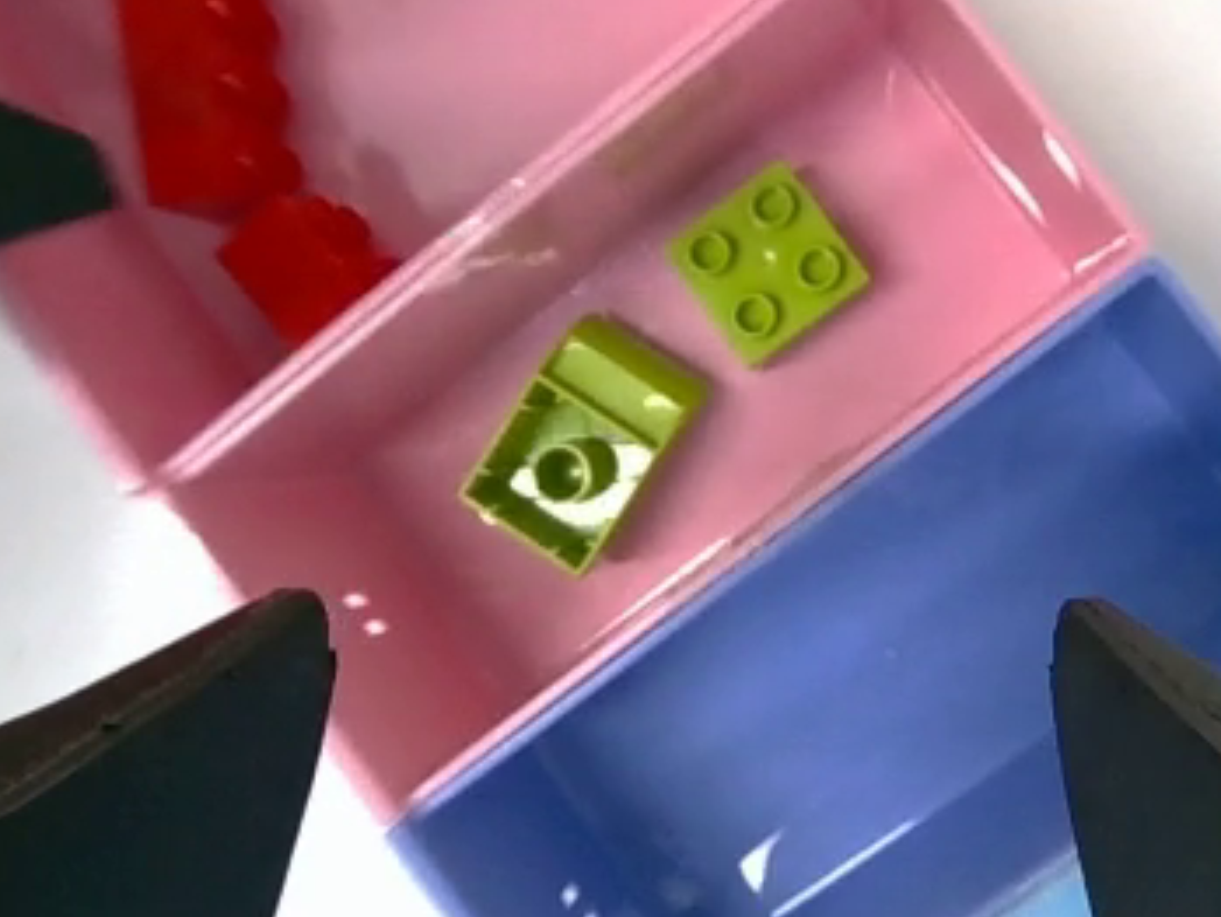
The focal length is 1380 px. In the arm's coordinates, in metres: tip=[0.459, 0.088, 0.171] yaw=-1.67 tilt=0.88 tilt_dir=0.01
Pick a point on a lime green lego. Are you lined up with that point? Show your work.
Lime green lego: pixel (610, 400)
Where the gripper would land if lowered vertically: (774, 565)
Error right in the picture ≈ -0.039 m
Error up in the picture ≈ 0.030 m
Picture right, in the arm's axes = (cos(yaw), sin(yaw)) = (cos(-1.67), sin(-1.67)) = (-0.099, -0.995)
Picture up, in the arm's axes = (-sin(yaw), cos(yaw)) = (0.995, -0.099)
Move = error right · picture right + error up · picture up = -0.039 · (-0.099, -0.995) + 0.030 · (0.995, -0.099) = (0.034, 0.036) m
New position = tip + move = (0.459, 0.088) + (0.034, 0.036) = (0.493, 0.124) m
Distance to move = √(0.034² + 0.036²) = 0.050 m
Lined up (within 0.02 m)? 0.050 ≥ 0.02, so no
